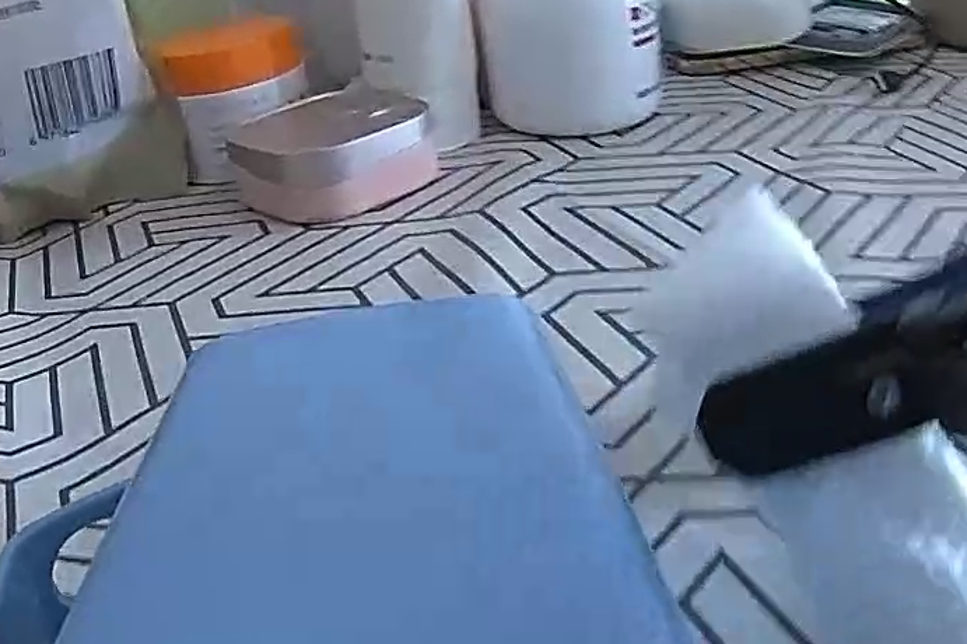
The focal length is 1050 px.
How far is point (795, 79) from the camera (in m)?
0.44
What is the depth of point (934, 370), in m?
0.12
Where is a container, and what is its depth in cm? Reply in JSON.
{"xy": [238, 70], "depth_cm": 40.2}
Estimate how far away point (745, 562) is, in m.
0.20
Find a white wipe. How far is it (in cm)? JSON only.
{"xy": [929, 620], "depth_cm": 14.8}
